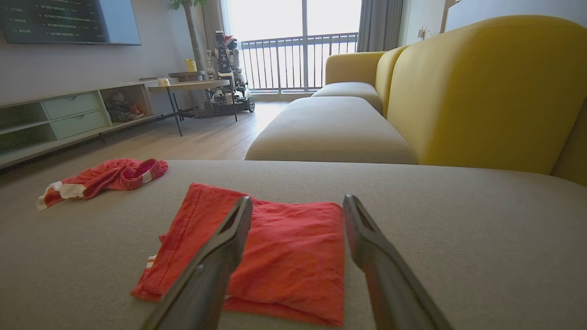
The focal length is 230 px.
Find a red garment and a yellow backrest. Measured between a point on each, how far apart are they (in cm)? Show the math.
Red garment: at (121, 174), depth ≈ 45.2 cm
Yellow backrest: at (490, 79), depth ≈ 52.2 cm
Gap across the image ≈ 83.7 cm
Depth gap = 52.2 - 45.2 = 7.0 cm
Total distance = √(gap across the image² + depth gap²) = √(83.7² + 7.0²) = 84.0 cm
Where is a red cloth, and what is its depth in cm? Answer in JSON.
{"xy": [286, 284], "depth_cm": 21.0}
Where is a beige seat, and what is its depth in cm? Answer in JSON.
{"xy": [331, 129], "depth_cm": 86.1}
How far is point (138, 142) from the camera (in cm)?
215.4
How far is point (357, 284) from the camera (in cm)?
23.2
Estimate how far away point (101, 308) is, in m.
0.232
